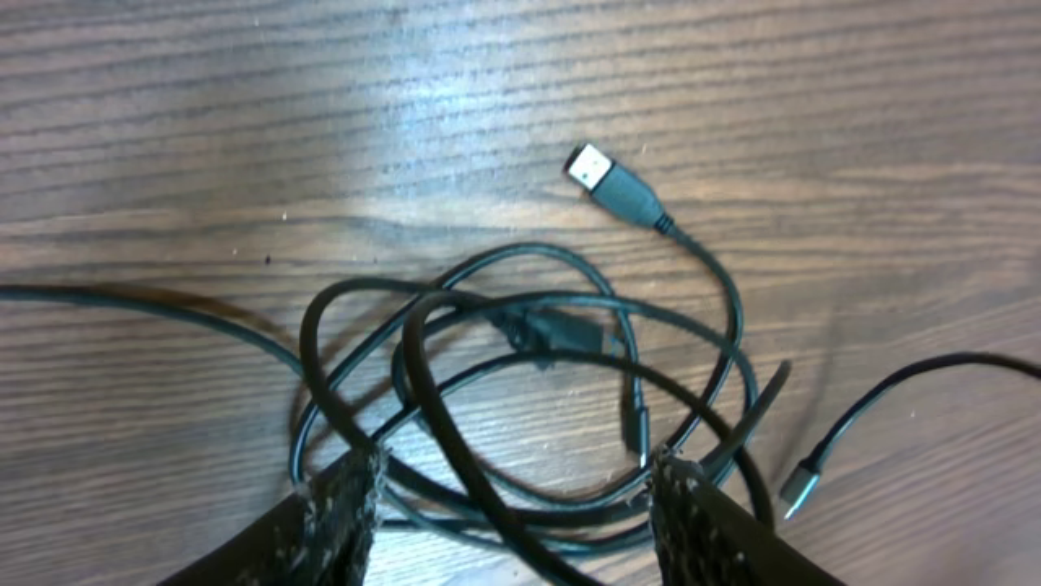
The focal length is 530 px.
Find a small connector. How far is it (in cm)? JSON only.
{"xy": [620, 192], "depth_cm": 19.9}
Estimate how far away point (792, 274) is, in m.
0.25
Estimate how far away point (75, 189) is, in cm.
15.4
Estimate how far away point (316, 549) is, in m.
0.07
